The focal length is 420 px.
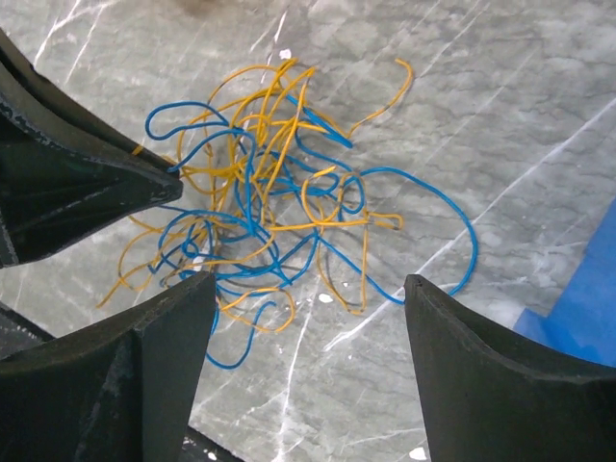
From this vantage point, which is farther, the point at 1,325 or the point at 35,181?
the point at 1,325

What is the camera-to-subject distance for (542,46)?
0.193 m

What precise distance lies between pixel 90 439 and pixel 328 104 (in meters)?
0.198

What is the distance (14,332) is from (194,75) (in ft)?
0.848

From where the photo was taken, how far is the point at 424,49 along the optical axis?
211 mm

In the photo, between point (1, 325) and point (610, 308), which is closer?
point (610, 308)

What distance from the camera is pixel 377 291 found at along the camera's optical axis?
238 mm

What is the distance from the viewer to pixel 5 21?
0.304m

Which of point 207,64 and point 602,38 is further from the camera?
point 207,64

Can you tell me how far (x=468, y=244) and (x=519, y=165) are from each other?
47 millimetres

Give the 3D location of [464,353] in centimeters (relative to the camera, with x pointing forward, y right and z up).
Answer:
(8.3, 3.2, -2.5)

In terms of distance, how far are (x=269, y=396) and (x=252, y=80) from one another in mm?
197

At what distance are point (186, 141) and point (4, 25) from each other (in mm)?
172

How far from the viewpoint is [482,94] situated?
205 millimetres

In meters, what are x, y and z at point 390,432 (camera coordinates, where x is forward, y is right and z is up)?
(0.247, 0.049, -0.120)

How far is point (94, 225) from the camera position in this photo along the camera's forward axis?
196mm

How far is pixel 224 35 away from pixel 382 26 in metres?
0.094

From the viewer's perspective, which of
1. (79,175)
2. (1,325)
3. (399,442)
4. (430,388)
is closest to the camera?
(430,388)

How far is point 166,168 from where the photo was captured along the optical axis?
0.682ft

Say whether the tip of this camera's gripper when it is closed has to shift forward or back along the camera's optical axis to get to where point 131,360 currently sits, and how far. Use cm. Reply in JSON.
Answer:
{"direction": "back", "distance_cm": 6.3}

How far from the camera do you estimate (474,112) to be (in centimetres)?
20.7

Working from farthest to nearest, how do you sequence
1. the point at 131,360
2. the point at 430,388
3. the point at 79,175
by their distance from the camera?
the point at 79,175 → the point at 430,388 → the point at 131,360

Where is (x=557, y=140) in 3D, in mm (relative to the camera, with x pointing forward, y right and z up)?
(196, 121, 44)

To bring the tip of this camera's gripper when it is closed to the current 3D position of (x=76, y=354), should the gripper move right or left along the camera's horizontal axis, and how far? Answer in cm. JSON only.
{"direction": "left", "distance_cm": 4.1}

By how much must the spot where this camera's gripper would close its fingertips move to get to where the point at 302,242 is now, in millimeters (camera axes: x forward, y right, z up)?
(100, -3, 11)

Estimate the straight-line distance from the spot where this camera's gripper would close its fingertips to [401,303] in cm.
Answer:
10.2

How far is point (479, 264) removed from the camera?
0.216m
